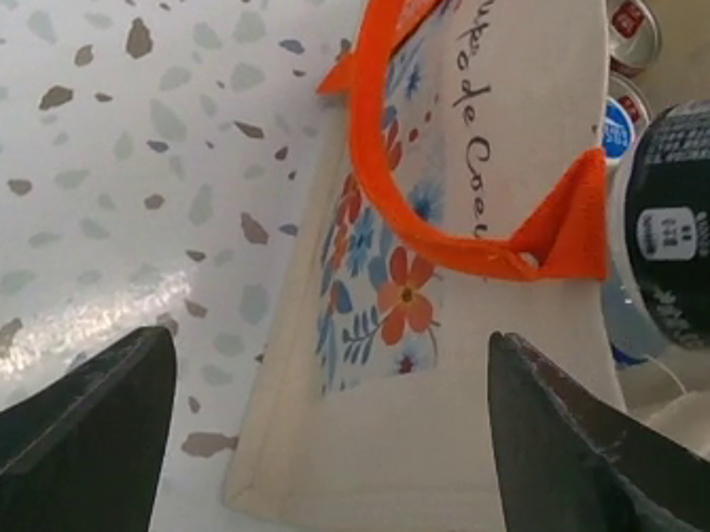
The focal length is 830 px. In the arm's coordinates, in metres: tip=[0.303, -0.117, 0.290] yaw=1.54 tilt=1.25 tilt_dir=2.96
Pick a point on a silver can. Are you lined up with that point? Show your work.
Silver can: pixel (630, 22)
Spot straight below the gripper: (107, 458)
Offset right in the picture: about 0.228 m
Offset up in the picture: about 0.222 m
Picture right, in the arm's axes = (cos(yaw), sin(yaw)) = (cos(1.54), sin(1.54)) = (0.031, 1.000)
Picture up, in the arm's axes = (-sin(yaw), cos(yaw)) = (-1.000, 0.031)
Move = offset right * picture right + offset up * picture up = 0.228 * (0.031, 1.000) + 0.222 * (-1.000, 0.031) = (-0.215, 0.235) m
Goal = tip + move = (0.303, -0.117) + (-0.215, 0.235) = (0.088, 0.118) m
Length of the move = sqrt((-0.215)^2 + 0.235^2) = 0.319 m
Lined up (within 0.02 m)? 0.319 >= 0.02, so no
